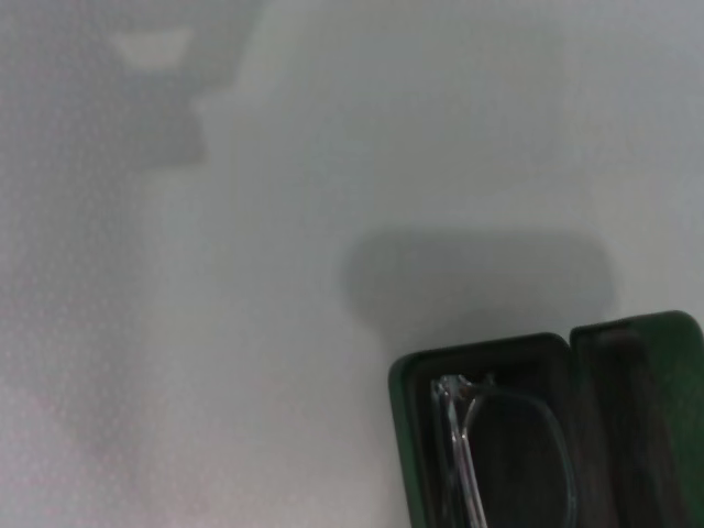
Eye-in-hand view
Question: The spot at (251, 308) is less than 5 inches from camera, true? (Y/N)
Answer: N

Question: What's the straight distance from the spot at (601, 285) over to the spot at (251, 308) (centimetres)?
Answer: 13.9 centimetres

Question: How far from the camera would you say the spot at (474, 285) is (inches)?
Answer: 9.8 inches

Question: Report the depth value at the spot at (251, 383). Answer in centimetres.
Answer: 21.9 centimetres

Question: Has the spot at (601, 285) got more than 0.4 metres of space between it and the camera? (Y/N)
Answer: N

